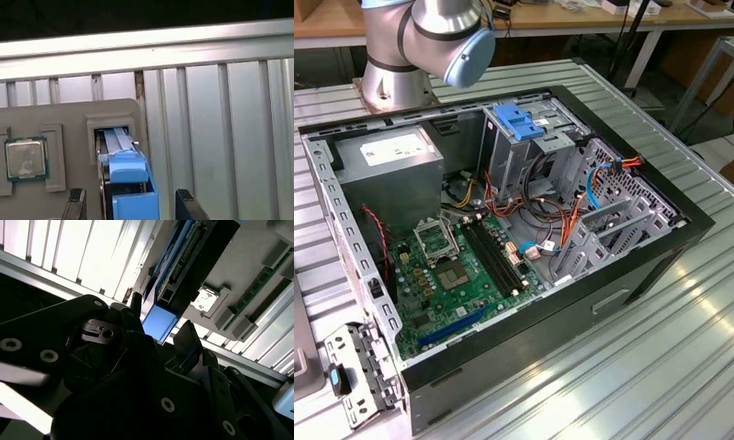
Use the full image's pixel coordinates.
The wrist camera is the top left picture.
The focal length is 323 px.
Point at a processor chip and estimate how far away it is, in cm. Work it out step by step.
Position in the image: (25, 159)
Opposite edges: (24, 138), (28, 179)
Apparent size = √((28 − 24)² + (179 − 138)²) = 41 px
True size ≈ 3.6 cm
Depth = focal length × true size ÷ apparent size = 323 × 3.6 ÷ 41 = 28.4 cm
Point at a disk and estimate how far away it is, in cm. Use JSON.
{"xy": [133, 219], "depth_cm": 14.2}
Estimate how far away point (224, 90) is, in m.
0.31
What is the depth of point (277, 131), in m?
0.31
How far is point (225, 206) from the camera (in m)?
0.31
